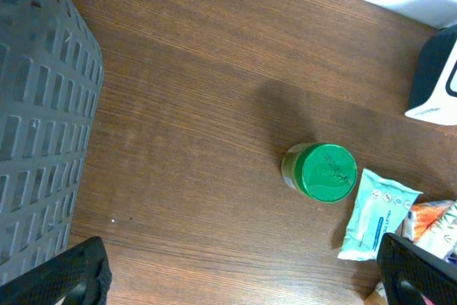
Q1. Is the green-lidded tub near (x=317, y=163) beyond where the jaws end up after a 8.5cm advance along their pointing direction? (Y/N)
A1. Y

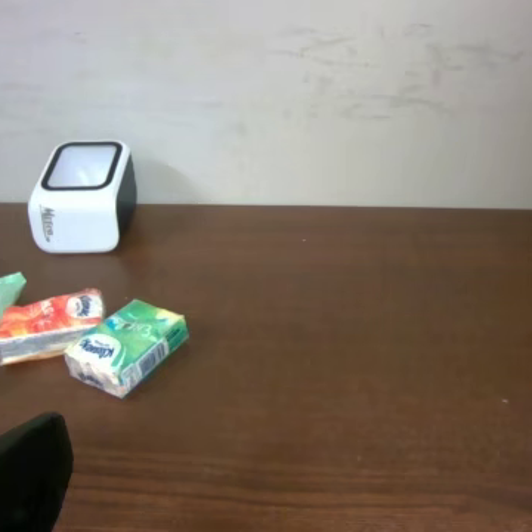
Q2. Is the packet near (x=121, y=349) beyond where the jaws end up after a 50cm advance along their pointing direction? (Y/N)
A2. N

